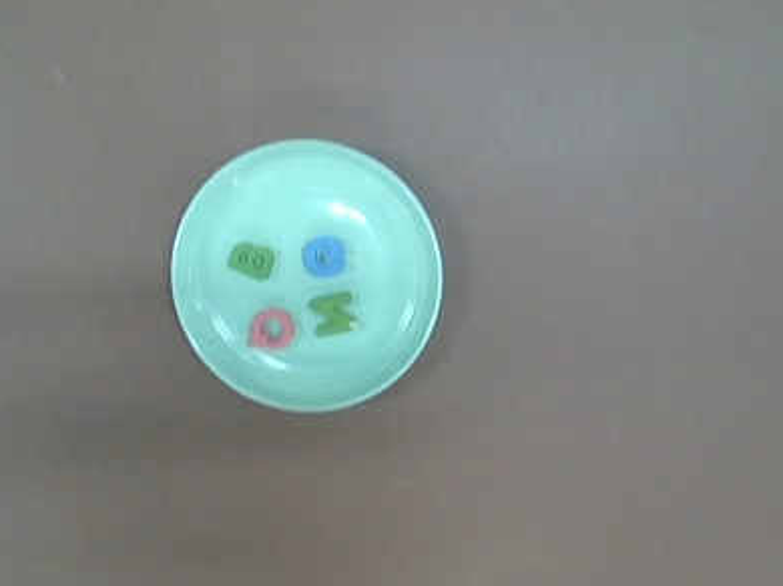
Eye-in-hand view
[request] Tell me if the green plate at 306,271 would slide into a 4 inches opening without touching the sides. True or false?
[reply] False.
